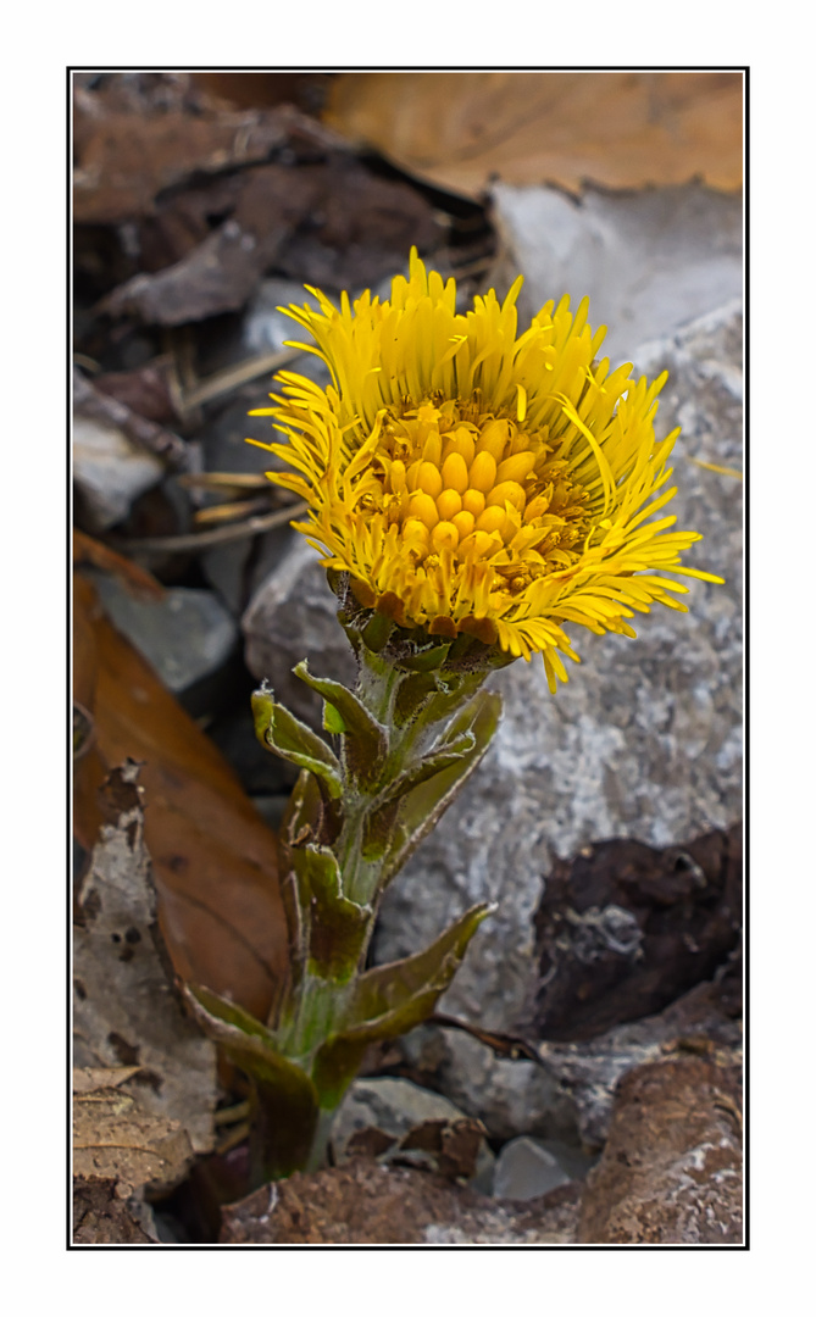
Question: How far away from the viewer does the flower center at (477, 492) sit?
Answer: 0.081 m.

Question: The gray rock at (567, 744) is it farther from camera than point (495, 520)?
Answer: Yes.

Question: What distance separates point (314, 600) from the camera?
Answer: 0.119 m.

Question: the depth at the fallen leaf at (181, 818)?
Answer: 0.116 m.

